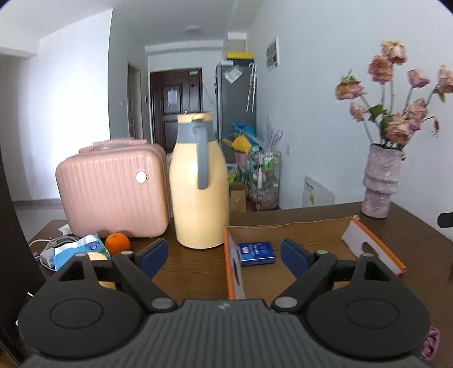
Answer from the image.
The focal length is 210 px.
In this shot, the vertical image direction of the blue tissue pack with respect to the pink case at (113, 192) is down.
direction to move the yellow thermos jug to reach the pink case at (113, 192), left or right: left
With respect to the yellow thermos jug, the open cardboard box at (311, 235) is positioned to the right in the frame.
